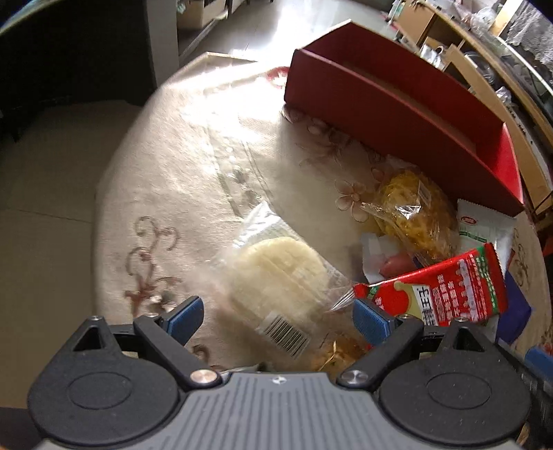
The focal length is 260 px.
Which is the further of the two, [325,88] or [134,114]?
[134,114]

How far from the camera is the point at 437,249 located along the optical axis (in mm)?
162

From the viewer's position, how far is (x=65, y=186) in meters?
0.411

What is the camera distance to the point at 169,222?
0.574ft

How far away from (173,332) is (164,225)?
0.319 feet

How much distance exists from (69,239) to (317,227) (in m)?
0.485

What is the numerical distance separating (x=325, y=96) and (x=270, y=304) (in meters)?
0.188

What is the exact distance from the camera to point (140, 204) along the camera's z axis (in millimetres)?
176

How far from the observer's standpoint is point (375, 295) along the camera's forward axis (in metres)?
0.153

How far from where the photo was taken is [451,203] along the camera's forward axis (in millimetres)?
205

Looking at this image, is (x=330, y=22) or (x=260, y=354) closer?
(x=260, y=354)

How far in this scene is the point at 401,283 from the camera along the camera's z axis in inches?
6.02

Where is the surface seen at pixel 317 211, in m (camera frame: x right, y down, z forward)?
(0.029, -0.022, 0.198)

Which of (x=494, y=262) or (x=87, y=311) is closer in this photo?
(x=494, y=262)

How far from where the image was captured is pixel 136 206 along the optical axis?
0.574ft

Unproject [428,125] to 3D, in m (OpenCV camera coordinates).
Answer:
(0.124, -0.096, 0.174)

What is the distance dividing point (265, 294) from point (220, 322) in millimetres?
52

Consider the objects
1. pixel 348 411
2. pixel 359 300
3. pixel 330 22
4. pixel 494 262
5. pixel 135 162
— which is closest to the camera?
pixel 348 411

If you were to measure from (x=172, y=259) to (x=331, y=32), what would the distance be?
28.4 centimetres

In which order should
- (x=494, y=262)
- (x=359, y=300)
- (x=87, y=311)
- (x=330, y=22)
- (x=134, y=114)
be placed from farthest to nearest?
1. (x=330, y=22)
2. (x=134, y=114)
3. (x=87, y=311)
4. (x=494, y=262)
5. (x=359, y=300)

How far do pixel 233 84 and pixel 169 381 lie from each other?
274 millimetres

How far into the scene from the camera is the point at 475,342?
6.5cm

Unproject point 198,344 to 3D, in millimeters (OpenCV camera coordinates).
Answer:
(-52, 67, 150)
